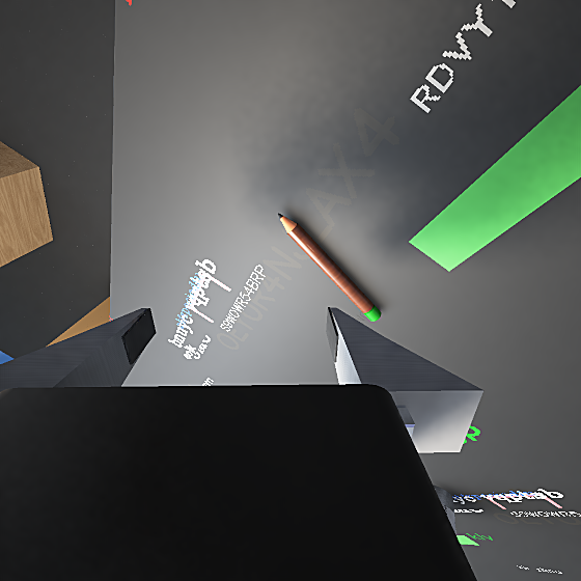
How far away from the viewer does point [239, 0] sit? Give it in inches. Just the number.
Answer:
4.2
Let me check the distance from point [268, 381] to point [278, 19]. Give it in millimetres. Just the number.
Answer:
266
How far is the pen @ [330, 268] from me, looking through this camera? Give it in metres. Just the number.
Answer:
0.162
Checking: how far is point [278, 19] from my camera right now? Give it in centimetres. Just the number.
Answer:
10.7
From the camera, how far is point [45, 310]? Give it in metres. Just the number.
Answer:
2.241
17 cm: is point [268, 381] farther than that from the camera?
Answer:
Yes
